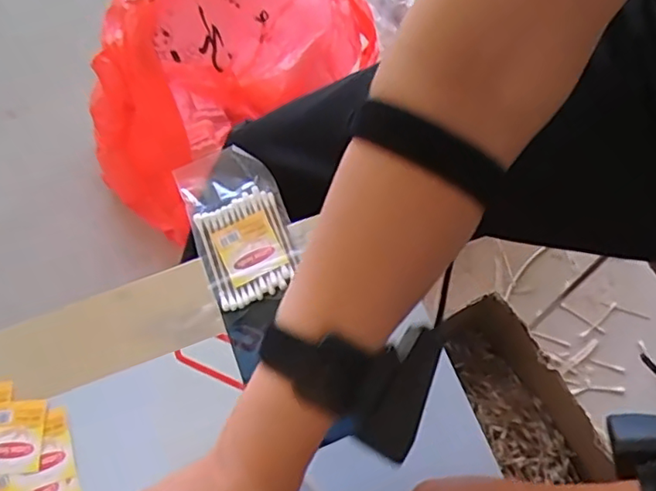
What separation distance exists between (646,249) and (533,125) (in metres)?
0.170

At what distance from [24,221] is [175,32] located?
0.365 m

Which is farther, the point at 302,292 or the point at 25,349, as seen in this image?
the point at 25,349

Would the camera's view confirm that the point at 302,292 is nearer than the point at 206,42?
Yes

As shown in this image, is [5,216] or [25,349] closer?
[25,349]

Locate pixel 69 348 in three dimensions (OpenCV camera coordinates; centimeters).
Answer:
(-16.7, 6.6, 38.7)

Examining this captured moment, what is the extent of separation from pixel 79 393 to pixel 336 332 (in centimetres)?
20.1

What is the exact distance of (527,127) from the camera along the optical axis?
277 millimetres

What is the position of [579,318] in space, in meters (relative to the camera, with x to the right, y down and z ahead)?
(0.346, 0.101, 0.823)

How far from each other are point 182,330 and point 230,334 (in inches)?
1.28

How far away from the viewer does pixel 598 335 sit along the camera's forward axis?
31.90 inches

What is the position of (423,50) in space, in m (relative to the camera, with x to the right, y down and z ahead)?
(0.041, -0.084, 0.260)

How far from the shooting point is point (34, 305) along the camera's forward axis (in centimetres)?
94.2

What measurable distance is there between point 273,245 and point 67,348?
0.148 metres

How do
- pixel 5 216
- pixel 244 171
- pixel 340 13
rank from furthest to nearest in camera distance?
pixel 5 216 > pixel 340 13 > pixel 244 171

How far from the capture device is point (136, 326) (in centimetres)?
39.4

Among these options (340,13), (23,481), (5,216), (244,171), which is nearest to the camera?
(23,481)

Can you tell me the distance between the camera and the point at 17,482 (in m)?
0.360

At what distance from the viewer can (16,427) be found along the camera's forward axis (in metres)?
0.373

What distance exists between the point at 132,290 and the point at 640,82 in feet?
1.153

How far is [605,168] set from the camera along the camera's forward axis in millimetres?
387

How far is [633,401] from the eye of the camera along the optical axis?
77.8cm

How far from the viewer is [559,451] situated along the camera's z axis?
27.94 inches
